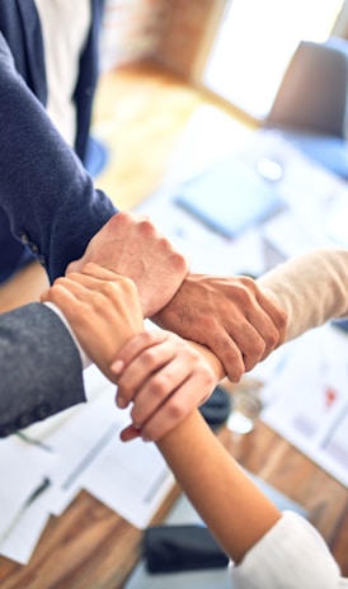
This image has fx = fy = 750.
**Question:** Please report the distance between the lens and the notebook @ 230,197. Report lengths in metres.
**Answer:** 1.81 m

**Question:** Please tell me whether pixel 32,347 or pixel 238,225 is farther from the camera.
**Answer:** Pixel 238,225

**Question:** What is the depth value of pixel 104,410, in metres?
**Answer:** 1.33 m

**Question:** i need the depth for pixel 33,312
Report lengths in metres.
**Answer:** 0.87 m

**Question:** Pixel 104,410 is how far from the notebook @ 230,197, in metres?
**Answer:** 0.71 m

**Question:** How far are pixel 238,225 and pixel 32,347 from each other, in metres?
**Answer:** 0.99 m

